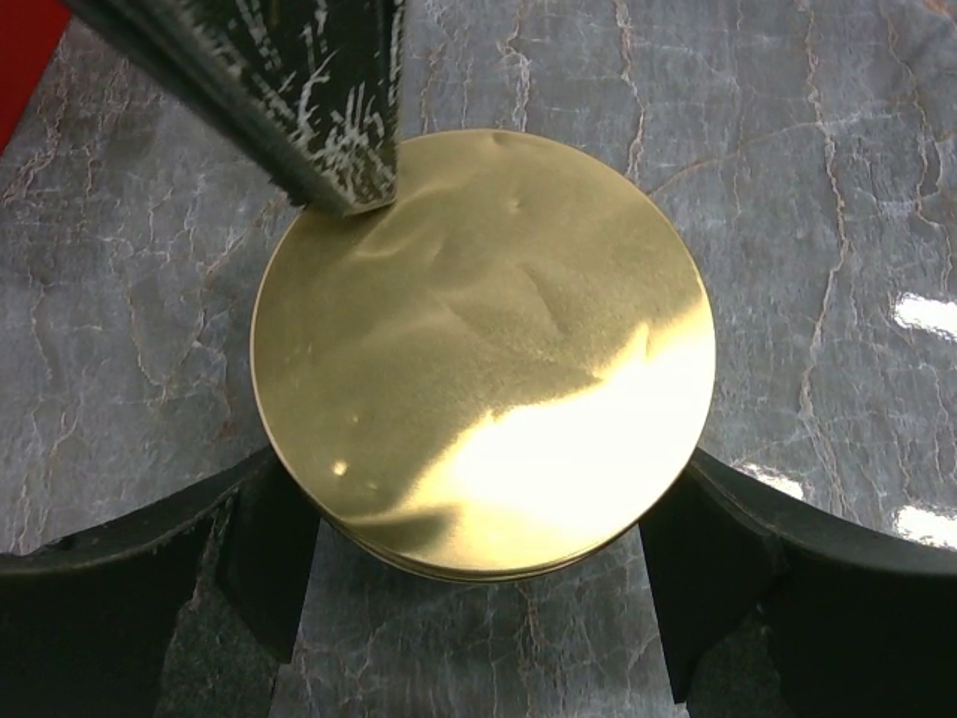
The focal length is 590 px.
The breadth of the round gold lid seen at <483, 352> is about 3.1 inches.
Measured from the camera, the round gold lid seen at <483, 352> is 3.9 inches away.
